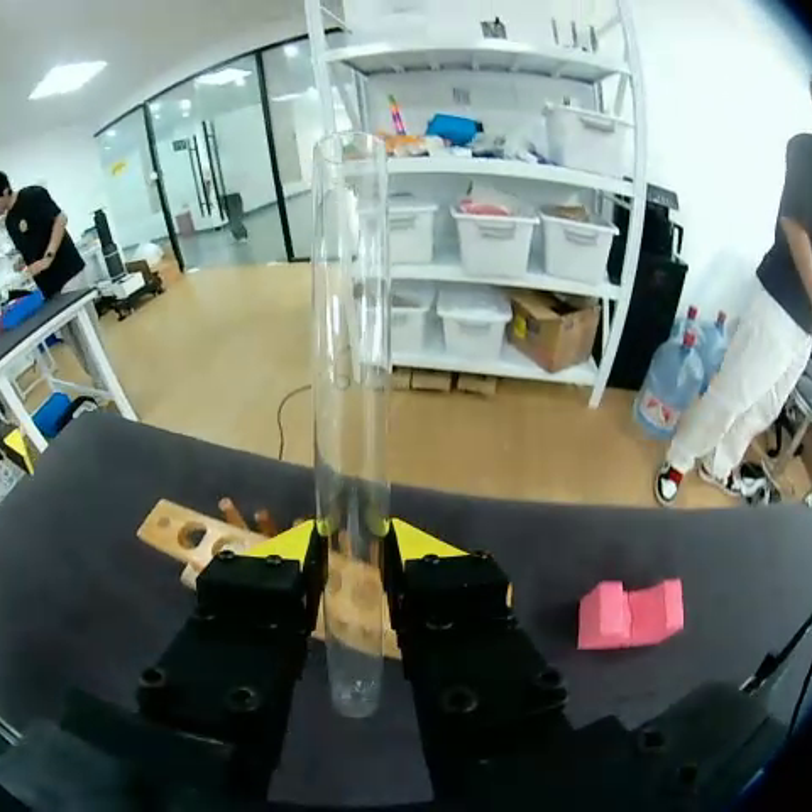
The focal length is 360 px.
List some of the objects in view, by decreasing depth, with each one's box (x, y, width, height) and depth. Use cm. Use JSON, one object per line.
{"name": "cardboard box", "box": [391, 369, 22, 22], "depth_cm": 166.8}
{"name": "cardboard box", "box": [457, 374, 40, 22], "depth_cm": 158.0}
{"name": "white metal shelf", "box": [392, 320, 205, 66], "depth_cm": 154.6}
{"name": "white plastic storage bin", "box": [391, 281, 45, 73], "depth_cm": 149.6}
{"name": "white plastic storage bin", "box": [436, 284, 75, 76], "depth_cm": 136.6}
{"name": "white metal shelf", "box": [391, 257, 230, 44], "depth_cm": 126.3}
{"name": "cardboard box", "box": [508, 291, 93, 81], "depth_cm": 125.3}
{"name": "white plastic storage bin", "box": [389, 198, 49, 66], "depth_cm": 117.9}
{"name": "white plastic storage bin", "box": [452, 210, 86, 67], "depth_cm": 109.9}
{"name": "white metal shelf", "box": [387, 156, 246, 40], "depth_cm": 103.5}
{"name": "white plastic storage bin", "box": [540, 211, 79, 73], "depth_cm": 103.3}
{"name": "white plastic storage bin", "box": [545, 105, 86, 73], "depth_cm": 79.8}
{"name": "pink block", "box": [579, 582, 52, 68], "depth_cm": 16.4}

